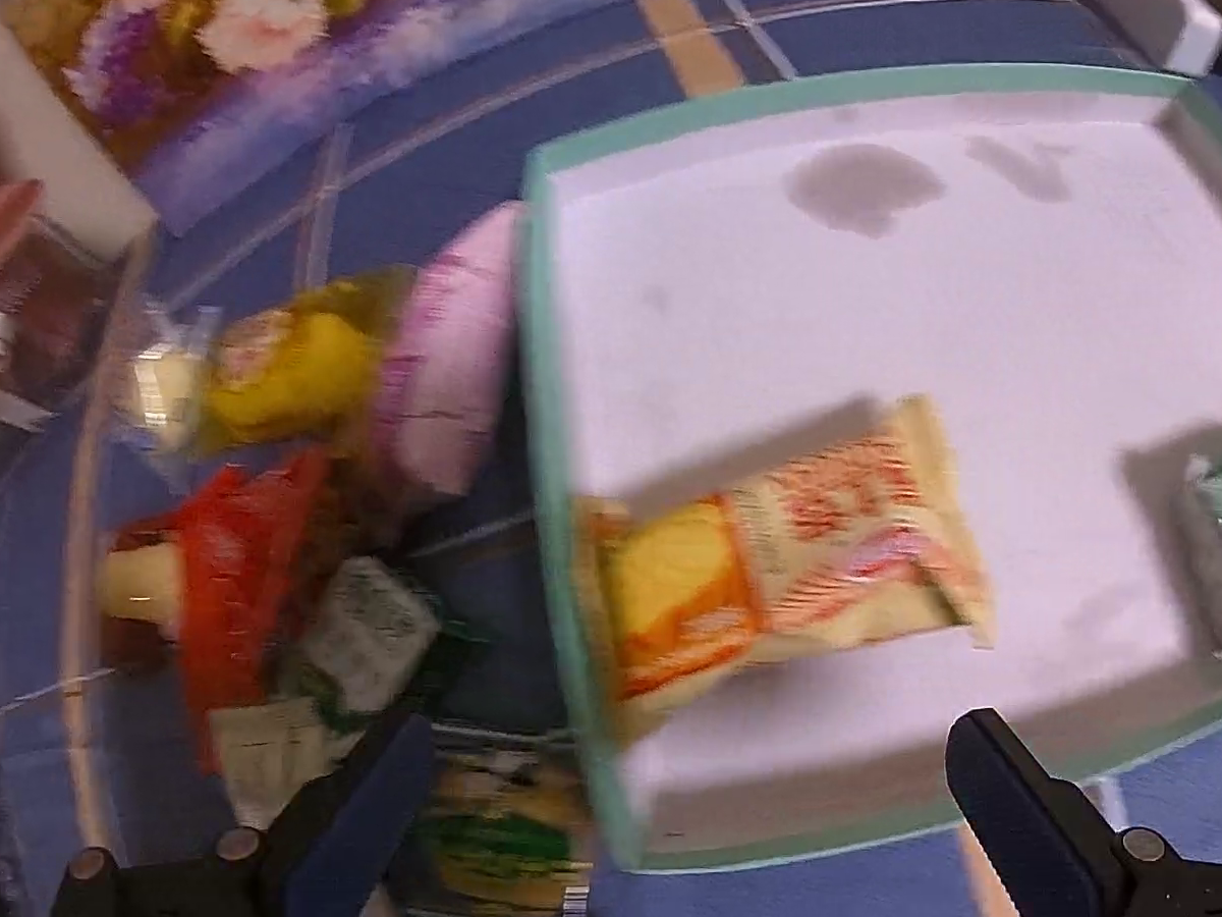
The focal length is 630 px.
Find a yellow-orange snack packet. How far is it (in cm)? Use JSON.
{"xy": [841, 547], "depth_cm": 12.8}
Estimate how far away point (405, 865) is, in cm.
16.0
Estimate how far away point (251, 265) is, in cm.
26.7
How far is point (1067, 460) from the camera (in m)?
0.160
